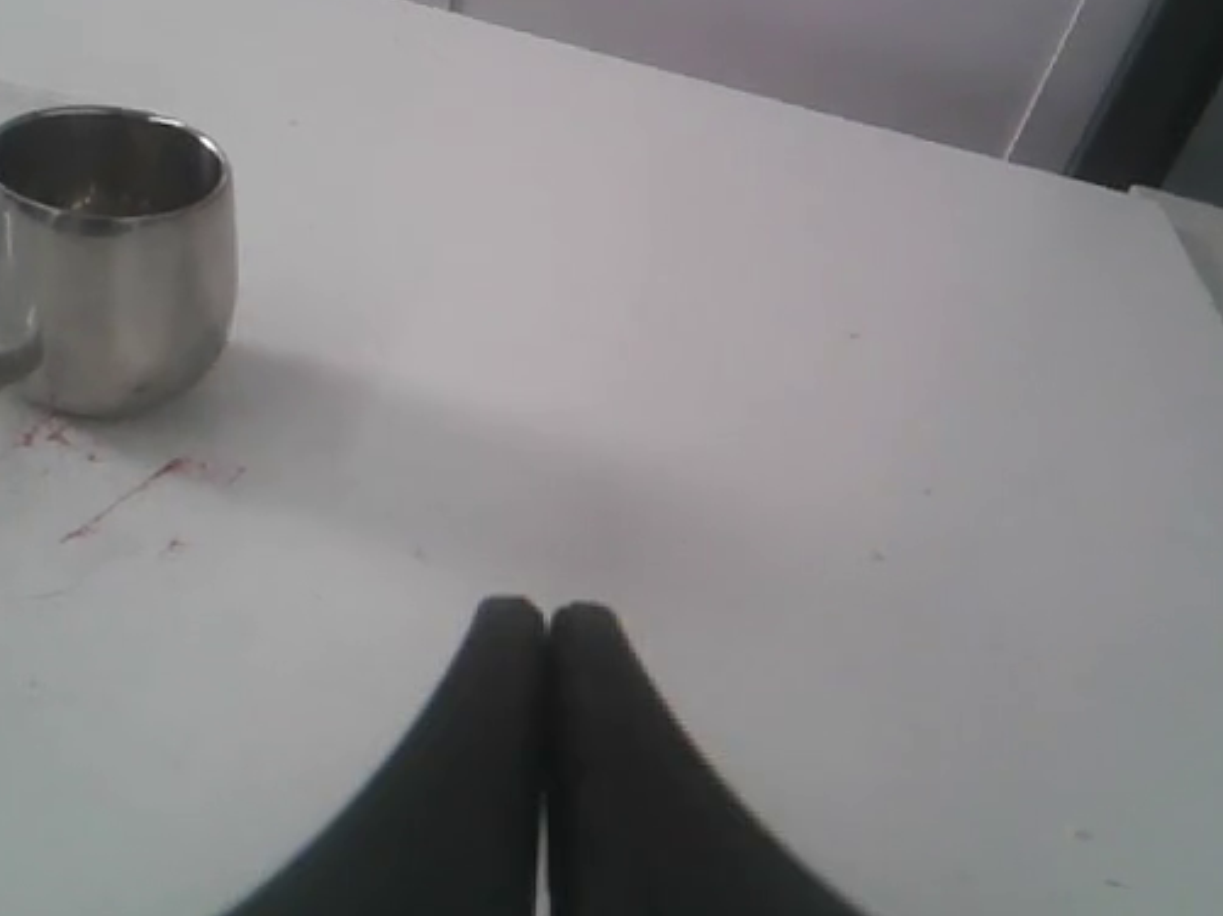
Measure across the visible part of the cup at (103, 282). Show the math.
Physical span ≈ 9.8 cm
Edges: (103, 105), (103, 417)
Span in the image = 417 − 105 = 312 px
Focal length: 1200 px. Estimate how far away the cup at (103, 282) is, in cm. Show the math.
Distance from the camera = focal length × physical span / span in the image = 1200 × 9.8 / 312 = 37.7 cm
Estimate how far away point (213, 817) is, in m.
0.286
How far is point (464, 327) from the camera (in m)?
0.473
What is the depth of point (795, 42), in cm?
106.3
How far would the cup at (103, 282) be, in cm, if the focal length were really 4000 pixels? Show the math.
Distance from the camera = focal length × physical span / span in the image = 4000 × 9.8 / 312 = 125.6 cm
